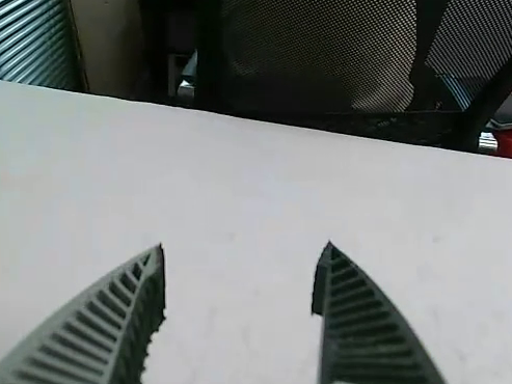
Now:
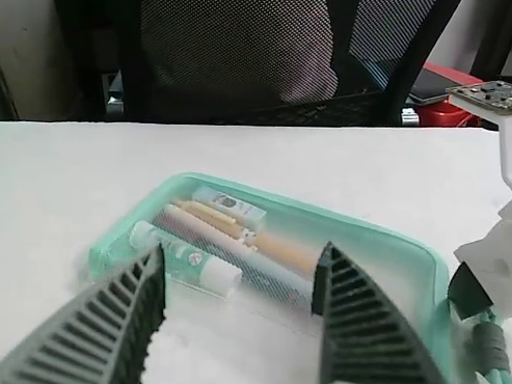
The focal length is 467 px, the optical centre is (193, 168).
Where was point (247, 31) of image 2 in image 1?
[328, 32]
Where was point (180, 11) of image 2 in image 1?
[263, 4]
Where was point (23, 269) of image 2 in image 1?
[90, 235]
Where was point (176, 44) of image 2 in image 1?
[253, 36]
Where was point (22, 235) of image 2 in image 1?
[91, 203]
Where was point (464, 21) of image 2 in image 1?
out of view
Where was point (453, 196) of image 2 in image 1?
out of view
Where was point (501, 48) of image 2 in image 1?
out of view
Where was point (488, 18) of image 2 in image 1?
out of view
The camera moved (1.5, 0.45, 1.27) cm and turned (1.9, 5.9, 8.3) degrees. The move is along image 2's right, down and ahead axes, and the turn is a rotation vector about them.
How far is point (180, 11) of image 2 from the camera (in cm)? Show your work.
In image 1: (263, 4)
Lens distortion: small
With the camera's turn undone = (263, 4) rotated by (-1.9, -5.9, -8.3) degrees = (191, 18)
Parallax in x = 191 - 180 = 11 px
Pixels from centre = 191 - 193 = -2 px
Depth = (focal length * move right - pixels from centre * move ahead) / parallax = (467 * 1.5 - (-2) * 1.27) / 11 = (700.5 - (-2.54)) / 11 = 703.04 / 11 = 63.9 cm
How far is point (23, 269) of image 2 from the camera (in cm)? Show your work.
In image 1: (90, 235)
Lens distortion: small
With the camera's turn undone = (90, 235) rotated by (-1.9, -5.9, -8.3) degrees = (50, 271)
Parallax in x = 50 - 23 = 27 px
Pixels from centre = 50 - 193 = -143 px
Depth = (focal length * move right - pixels from centre * move ahead) / parallax = (467 * 1.5 - (-143) * 1.27) / 27 = (700.5 - (-181.61)) / 27 = 882.11 / 27 = 32.7 cm
